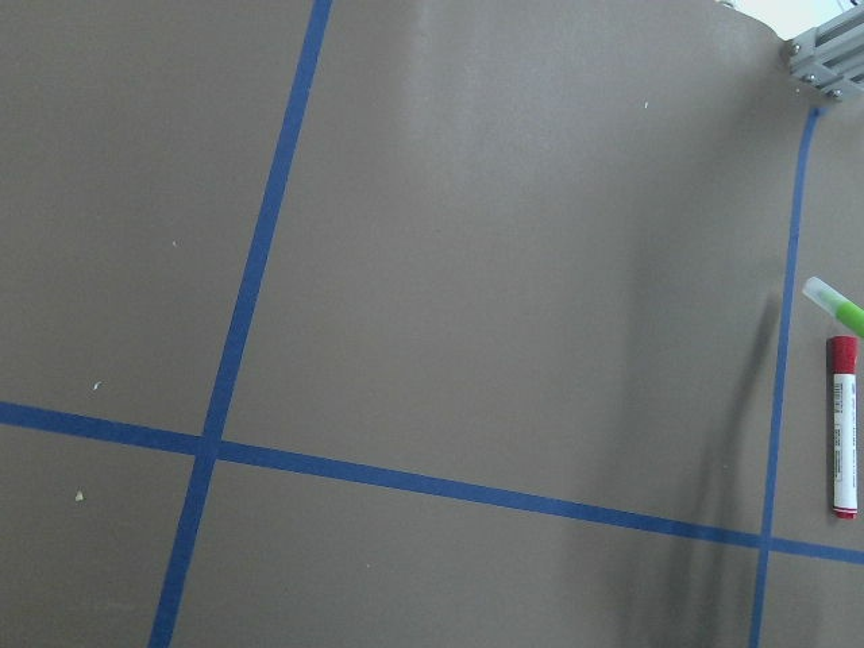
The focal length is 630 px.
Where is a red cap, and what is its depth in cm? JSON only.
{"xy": [844, 354], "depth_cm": 50.1}
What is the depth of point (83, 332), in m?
0.31
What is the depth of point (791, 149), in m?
0.51
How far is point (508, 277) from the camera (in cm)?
40.1
